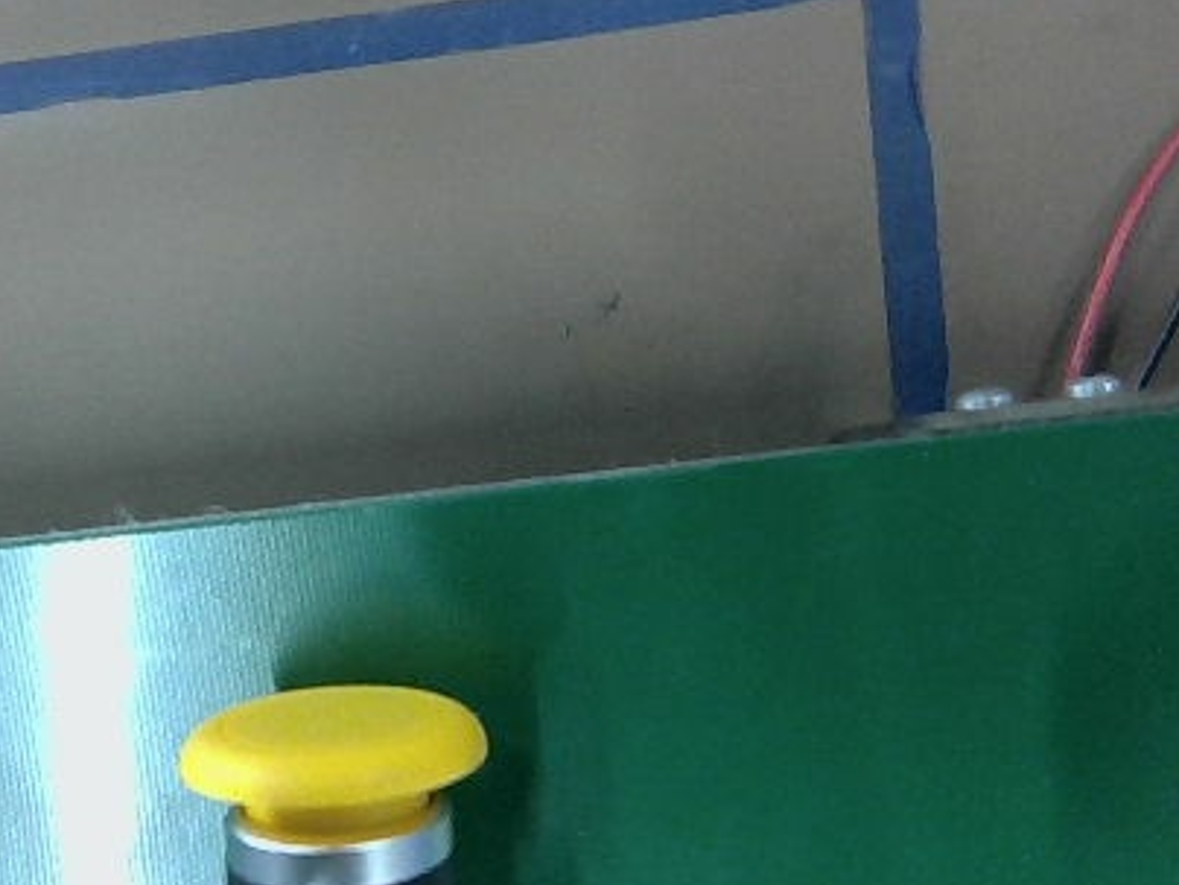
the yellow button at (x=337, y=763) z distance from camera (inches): 6.7
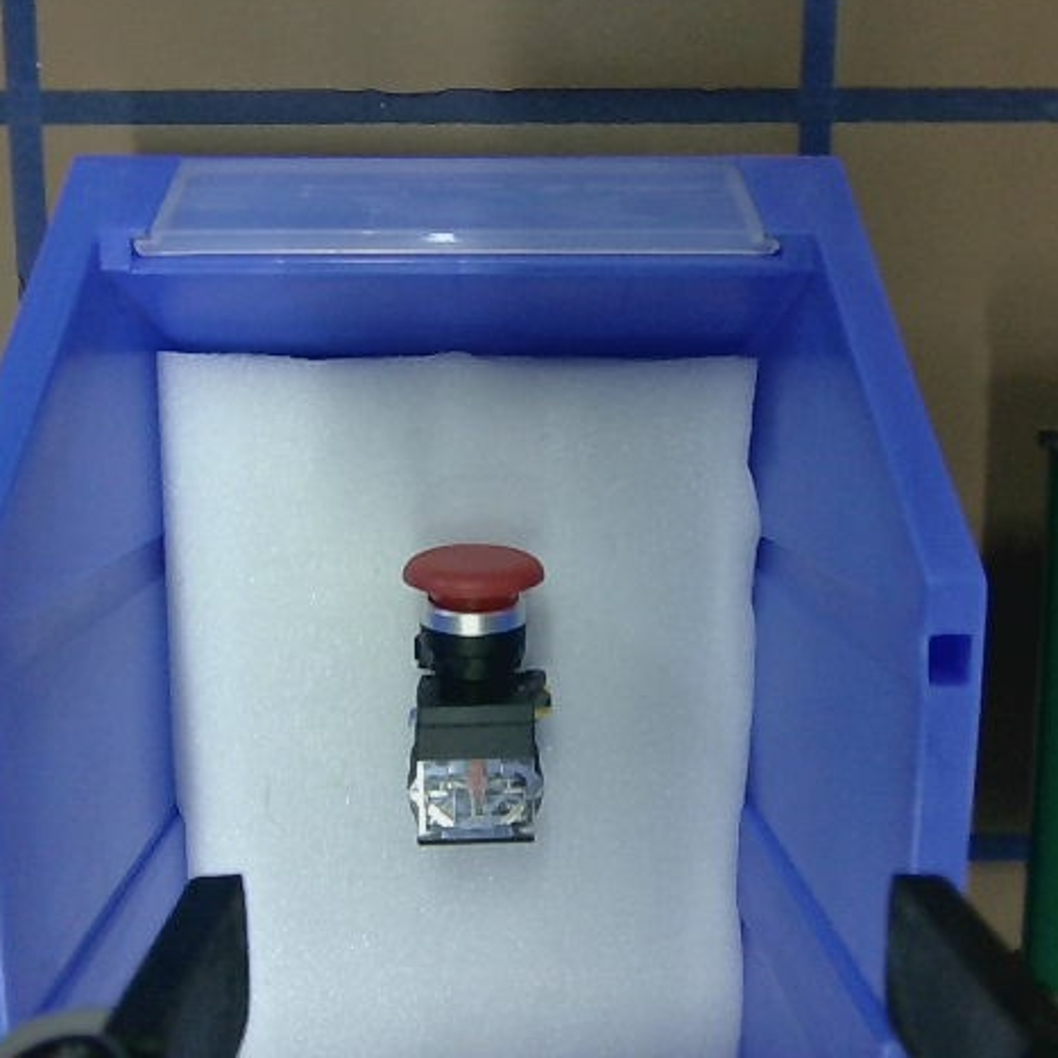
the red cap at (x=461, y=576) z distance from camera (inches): 10.7
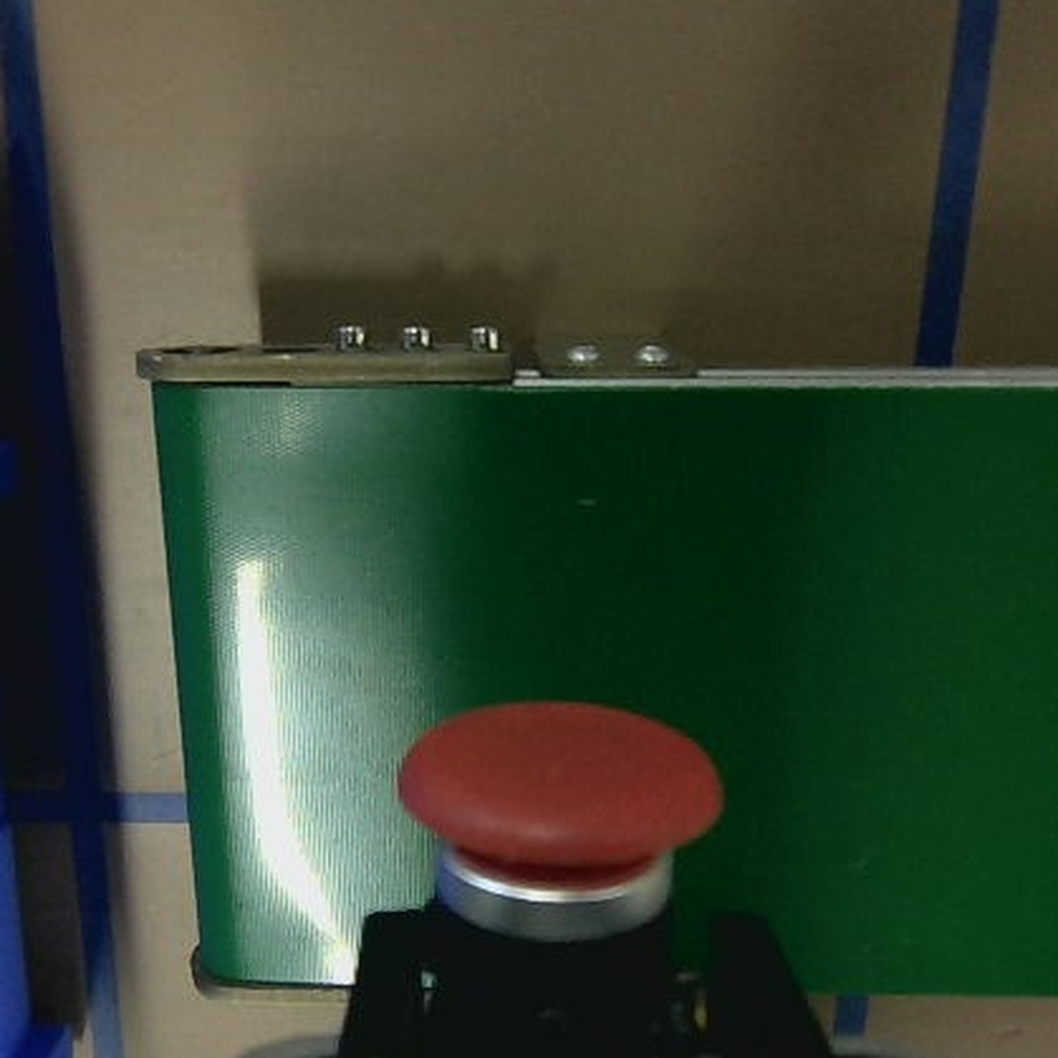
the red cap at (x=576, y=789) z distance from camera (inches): 5.4
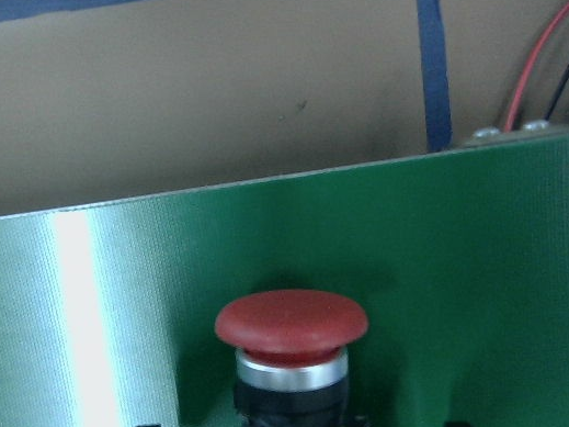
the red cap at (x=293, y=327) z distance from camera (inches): 5.2
